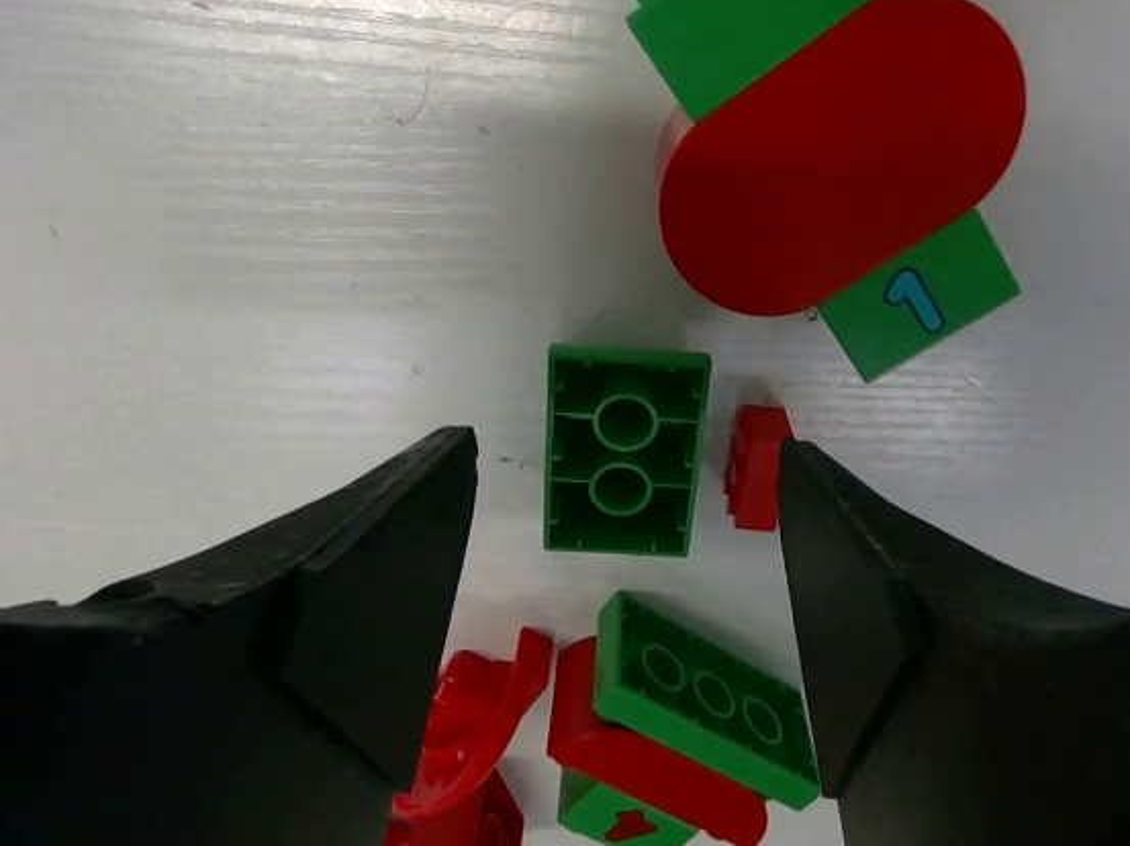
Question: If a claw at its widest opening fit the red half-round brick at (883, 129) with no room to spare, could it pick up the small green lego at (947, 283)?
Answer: yes

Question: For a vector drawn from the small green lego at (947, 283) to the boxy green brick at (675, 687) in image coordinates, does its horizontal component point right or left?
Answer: left

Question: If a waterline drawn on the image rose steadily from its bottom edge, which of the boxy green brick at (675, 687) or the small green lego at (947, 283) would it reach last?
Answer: the small green lego

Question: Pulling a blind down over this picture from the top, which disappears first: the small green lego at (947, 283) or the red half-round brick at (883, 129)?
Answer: the red half-round brick

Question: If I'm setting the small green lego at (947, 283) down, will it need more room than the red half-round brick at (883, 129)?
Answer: no

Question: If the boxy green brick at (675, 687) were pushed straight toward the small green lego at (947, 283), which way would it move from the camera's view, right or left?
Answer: right

